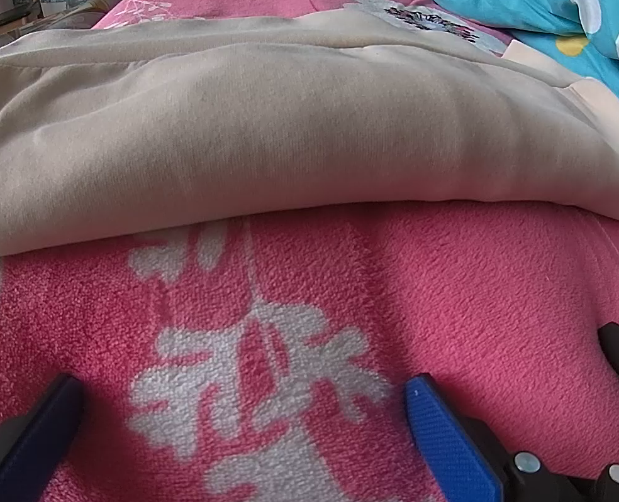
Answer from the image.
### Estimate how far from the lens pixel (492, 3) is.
about 48.3 cm

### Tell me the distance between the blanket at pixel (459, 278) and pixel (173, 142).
about 10.3 cm

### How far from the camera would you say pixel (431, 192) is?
about 13.8 cm

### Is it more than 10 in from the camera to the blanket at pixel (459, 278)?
no

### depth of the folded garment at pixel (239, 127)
about 11.0 cm

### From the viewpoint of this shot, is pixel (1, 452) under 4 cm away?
no

